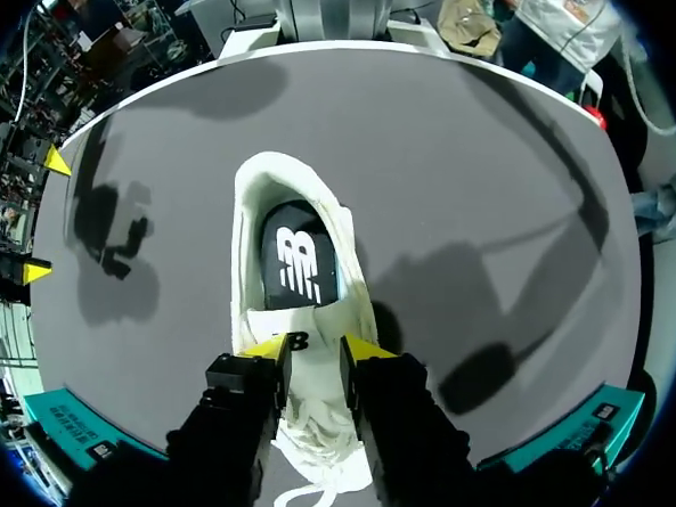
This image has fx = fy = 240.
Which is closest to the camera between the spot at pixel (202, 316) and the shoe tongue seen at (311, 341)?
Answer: The shoe tongue seen at (311, 341) is nearer the lens.
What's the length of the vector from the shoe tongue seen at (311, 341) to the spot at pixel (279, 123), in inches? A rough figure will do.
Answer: The distance is about 10 inches.
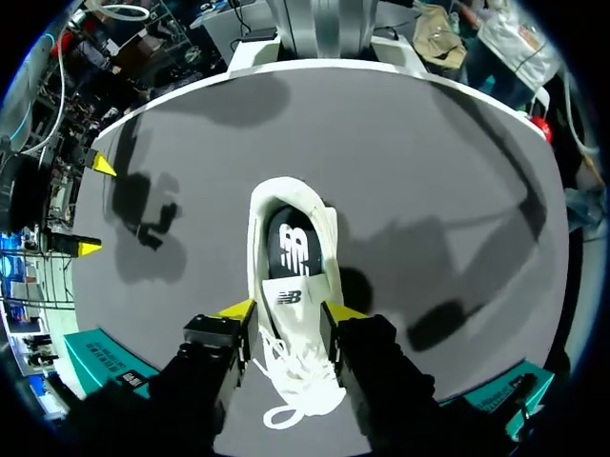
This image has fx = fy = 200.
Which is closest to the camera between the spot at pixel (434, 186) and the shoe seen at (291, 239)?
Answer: The shoe seen at (291, 239) is nearer the lens.
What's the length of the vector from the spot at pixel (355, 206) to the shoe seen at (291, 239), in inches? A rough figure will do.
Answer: The distance is about 4 inches.
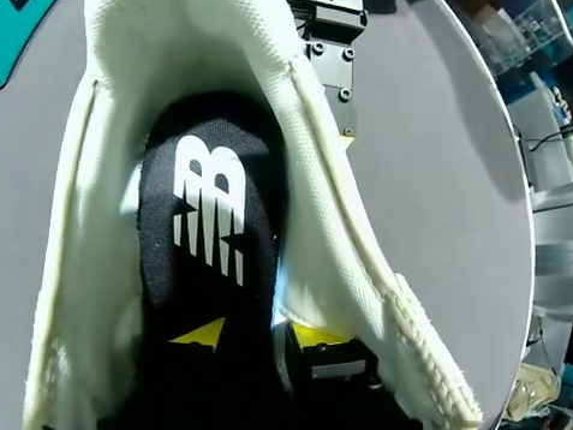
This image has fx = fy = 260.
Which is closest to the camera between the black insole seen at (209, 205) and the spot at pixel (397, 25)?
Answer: The black insole seen at (209, 205) is nearer the lens.
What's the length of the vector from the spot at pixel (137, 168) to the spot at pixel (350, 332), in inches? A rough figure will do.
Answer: The distance is about 4 inches.
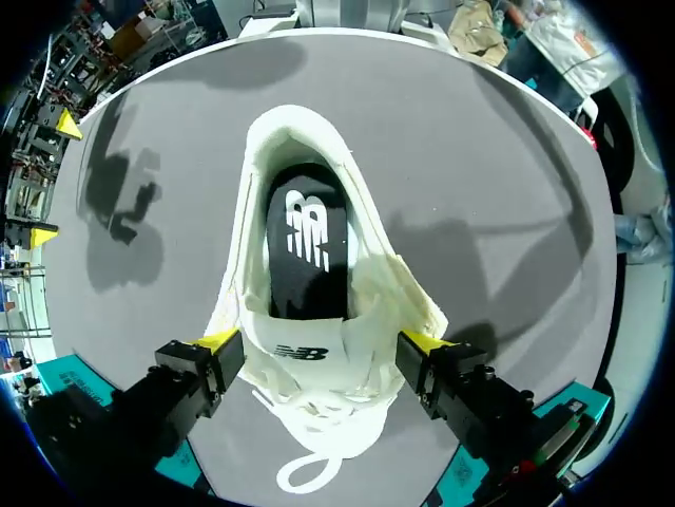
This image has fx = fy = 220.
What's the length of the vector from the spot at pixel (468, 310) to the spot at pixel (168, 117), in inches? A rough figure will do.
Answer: The distance is about 19 inches.
